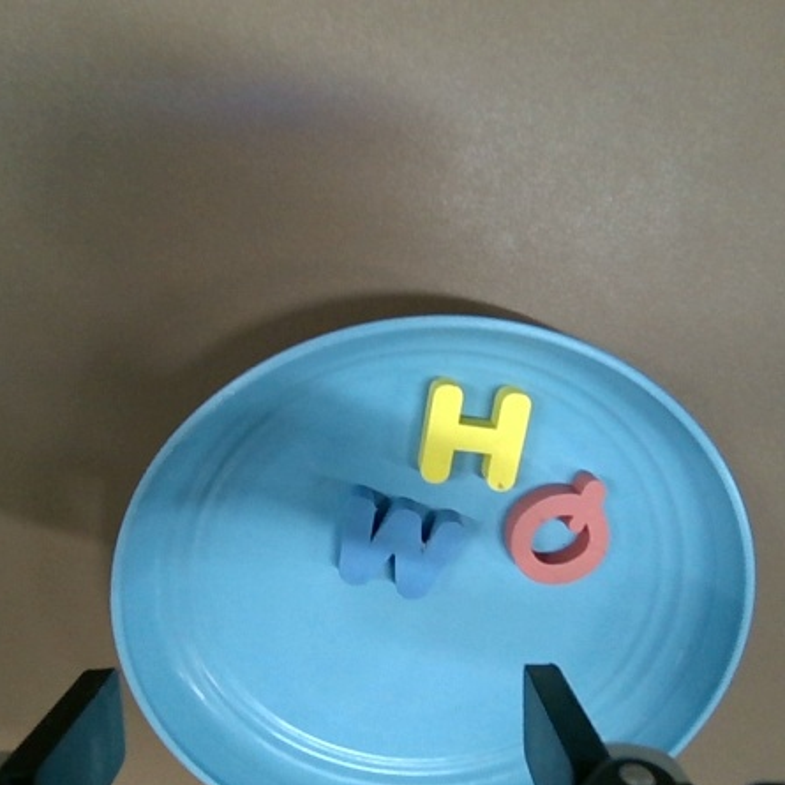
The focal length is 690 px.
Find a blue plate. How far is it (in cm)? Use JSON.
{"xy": [351, 713], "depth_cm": 24.4}
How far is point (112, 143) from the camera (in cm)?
18.4
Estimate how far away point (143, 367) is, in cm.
20.6
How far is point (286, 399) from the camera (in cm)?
19.9
